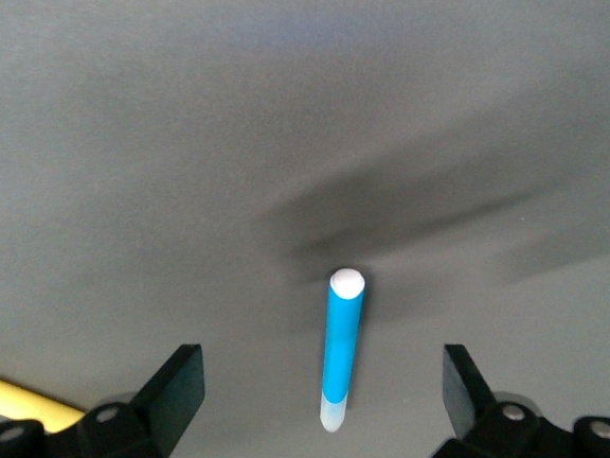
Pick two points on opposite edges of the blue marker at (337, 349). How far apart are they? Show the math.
True span ≈ 1.4 cm
Opposite edges: (325, 348), (354, 351)
Span in pixels = √((354 − 325)² + (351 − 348)²) = 29 px
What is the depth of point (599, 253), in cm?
17.4
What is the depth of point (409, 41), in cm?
12.2
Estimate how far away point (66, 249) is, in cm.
17.7
